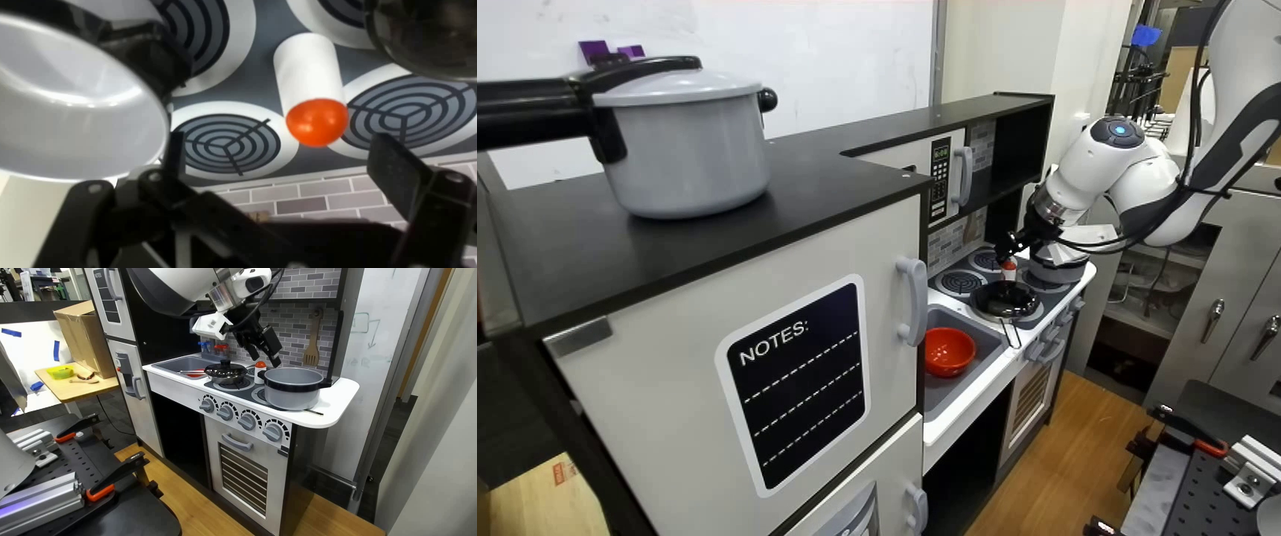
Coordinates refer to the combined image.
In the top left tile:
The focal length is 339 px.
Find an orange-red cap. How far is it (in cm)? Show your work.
Position in the image: (317, 120)
Edge pixels: (286, 123), (347, 123)
Size in the image = 347 - 286 = 61 px
Actual size ≈ 2.9 cm
Distance = focal length * actual size / size in the image = 339 * 2.9 / 61 = 16.1 cm
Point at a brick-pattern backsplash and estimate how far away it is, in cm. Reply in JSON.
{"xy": [312, 198], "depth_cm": 29.7}
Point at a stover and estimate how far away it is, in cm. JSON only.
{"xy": [266, 23], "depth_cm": 18.1}
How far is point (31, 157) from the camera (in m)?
0.199
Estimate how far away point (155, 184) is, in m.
0.111
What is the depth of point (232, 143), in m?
0.272
